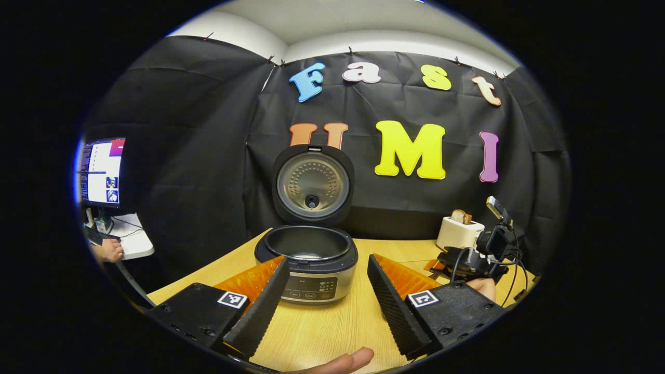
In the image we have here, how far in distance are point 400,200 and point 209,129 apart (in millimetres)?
1034

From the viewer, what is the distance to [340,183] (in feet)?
1.389

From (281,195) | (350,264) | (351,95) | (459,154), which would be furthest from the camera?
(351,95)

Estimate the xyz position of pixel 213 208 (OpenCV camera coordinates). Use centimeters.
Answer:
(-62.0, 11.7, 69.9)

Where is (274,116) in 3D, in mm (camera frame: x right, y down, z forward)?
(-342, -493, 854)

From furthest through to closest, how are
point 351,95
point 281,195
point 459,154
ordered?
point 351,95
point 459,154
point 281,195

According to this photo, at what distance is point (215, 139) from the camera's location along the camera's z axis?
2.221 feet

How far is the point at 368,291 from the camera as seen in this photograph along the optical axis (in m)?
0.327

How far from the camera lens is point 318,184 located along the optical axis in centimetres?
43.1

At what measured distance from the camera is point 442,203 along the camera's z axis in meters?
0.621

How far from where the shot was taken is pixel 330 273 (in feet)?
0.759

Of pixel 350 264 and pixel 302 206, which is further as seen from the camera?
pixel 302 206

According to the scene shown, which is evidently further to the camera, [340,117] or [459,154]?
[340,117]

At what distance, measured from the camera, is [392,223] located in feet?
2.334

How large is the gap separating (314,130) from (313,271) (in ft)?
2.509

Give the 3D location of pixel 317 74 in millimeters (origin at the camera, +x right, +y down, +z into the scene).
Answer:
(-91, -828, 809)

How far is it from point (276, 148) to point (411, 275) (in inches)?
34.80

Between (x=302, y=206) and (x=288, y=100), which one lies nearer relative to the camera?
(x=302, y=206)

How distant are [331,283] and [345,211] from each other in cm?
23.7

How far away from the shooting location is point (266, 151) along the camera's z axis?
2.739 feet

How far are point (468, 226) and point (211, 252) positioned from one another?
1.212m

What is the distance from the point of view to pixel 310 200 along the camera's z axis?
43.7 centimetres

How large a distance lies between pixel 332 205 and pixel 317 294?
0.262m
